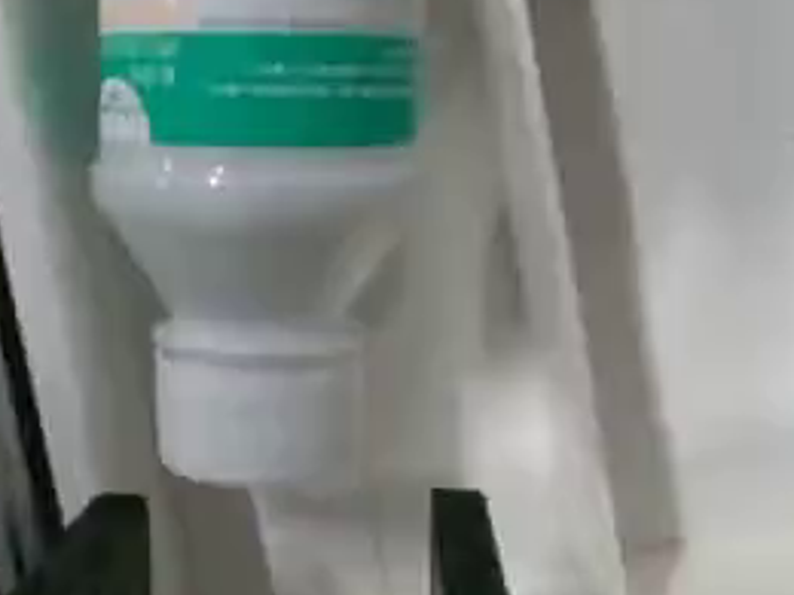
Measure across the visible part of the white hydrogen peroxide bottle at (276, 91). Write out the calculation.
Physical span: about 4.0 cm
Edge pixels: (102, 90), (417, 92)
Apparent span = sqrt((417 - 102)^2 + (92 - 90)^2) = 315 px
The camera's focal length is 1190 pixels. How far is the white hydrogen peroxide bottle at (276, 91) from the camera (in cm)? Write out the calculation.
Depth = focal length * physical span / apparent span = 1190 * 4.0 / 315 = 15.1 cm
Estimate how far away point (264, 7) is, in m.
0.144
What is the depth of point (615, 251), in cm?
18.9
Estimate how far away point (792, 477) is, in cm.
19.3
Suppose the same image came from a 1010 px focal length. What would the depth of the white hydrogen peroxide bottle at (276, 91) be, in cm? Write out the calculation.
Depth = focal length * physical span / apparent span = 1010 * 4.0 / 315 = 12.8 cm
